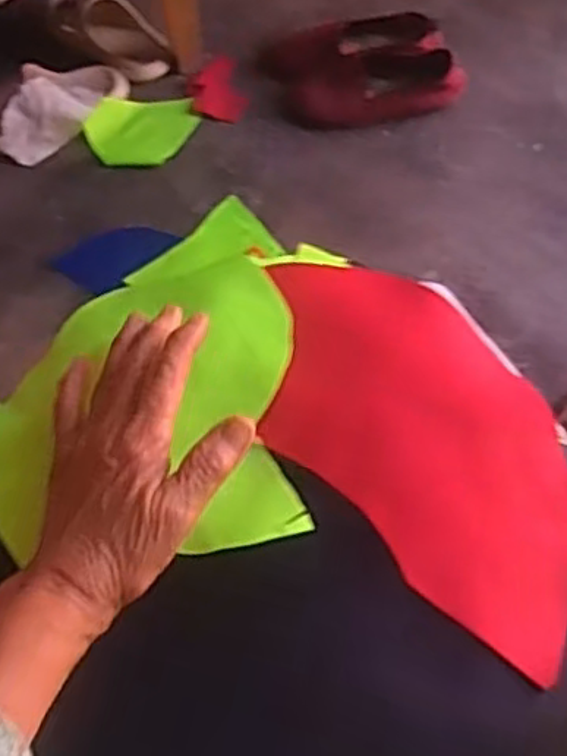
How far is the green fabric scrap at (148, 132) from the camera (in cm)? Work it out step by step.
Edge pixels: (82, 125), (198, 127)
Physical size ≈ 16.0 cm
Size in pixels = √((198 − 82)² + (127 − 125)²) = 116 px
Focal length ≈ 880 px
Distance = focal length × physical size ÷ size in pixels = 880 × 16.0 ÷ 116 = 121.4 cm
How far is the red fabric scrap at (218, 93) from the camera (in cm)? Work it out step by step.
Edge pixels: (218, 55), (218, 121)
Physical size ≈ 9.3 cm
Size in pixels = 121 − 55 = 66 px
Distance = focal length × physical size ÷ size in pixels = 880 × 9.3 ÷ 66 = 124.0 cm
